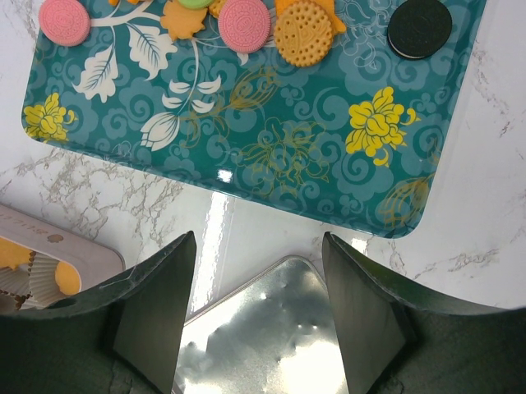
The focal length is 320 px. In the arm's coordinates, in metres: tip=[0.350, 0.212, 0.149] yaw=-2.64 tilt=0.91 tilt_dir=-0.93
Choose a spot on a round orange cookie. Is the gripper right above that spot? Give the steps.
Round orange cookie: pixel (304, 33)
Spot straight below the gripper: (287, 226)
Gap right in the picture ≈ 0.019 m
Gap up in the picture ≈ 0.155 m
Picture right, in the arm's axes = (cos(yaw), sin(yaw)) = (cos(-2.64), sin(-2.64)) = (-0.877, -0.481)
Picture up, in the arm's axes = (-sin(yaw), cos(yaw)) = (0.481, -0.877)
Move = gap right × picture right + gap up × picture up = 0.019 × (-0.877, -0.481) + 0.155 × (0.481, -0.877) = (0.058, -0.145) m
Target = tip + move = (0.350, 0.212) + (0.058, -0.145) = (0.408, 0.067) m
Distance to move = √(0.058² + (-0.145)²) = 0.156 m
Lined up (within 0.02 m)? 0.156 ≥ 0.02, so no
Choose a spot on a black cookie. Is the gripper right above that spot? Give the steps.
Black cookie: pixel (421, 24)
Spot straight below the gripper: (287, 226)
Gap right in the picture ≈ 0.108 m
Gap up in the picture ≈ 0.158 m
Picture right, in the arm's axes = (cos(yaw), sin(yaw)) = (cos(-2.64), sin(-2.64)) = (-0.877, -0.481)
Picture up, in the arm's axes = (-sin(yaw), cos(yaw)) = (0.481, -0.877)
Move = gap right × picture right + gap up × picture up = 0.108 × (-0.877, -0.481) + 0.158 × (0.481, -0.877) = (-0.019, -0.191) m
Target = tip + move = (0.350, 0.212) + (-0.019, -0.191) = (0.331, 0.021) m
Distance to move = √((-0.019)² + (-0.191)²) = 0.192 m
Lined up (within 0.02 m)? 0.192 ≥ 0.02, so no
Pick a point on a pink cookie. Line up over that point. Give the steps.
Pink cookie: pixel (62, 18)
Spot straight below the gripper: (287, 226)
Gap right in the picture ≈ -0.207 m
Gap up in the picture ≈ 0.197 m
Picture right, in the arm's axes = (cos(yaw), sin(yaw)) = (cos(-2.64), sin(-2.64)) = (-0.877, -0.481)
Picture up, in the arm's axes = (-sin(yaw), cos(yaw)) = (0.481, -0.877)
Move = gap right × picture right + gap up × picture up = -0.207 × (-0.877, -0.481) + 0.197 × (0.481, -0.877) = (0.276, -0.073) m
Target = tip + move = (0.350, 0.212) + (0.276, -0.073) = (0.626, 0.139) m
Distance to move = √(0.276² + (-0.073)²) = 0.285 m
Lined up already (within 0.02 m)? 0.285 ≥ 0.02, so no
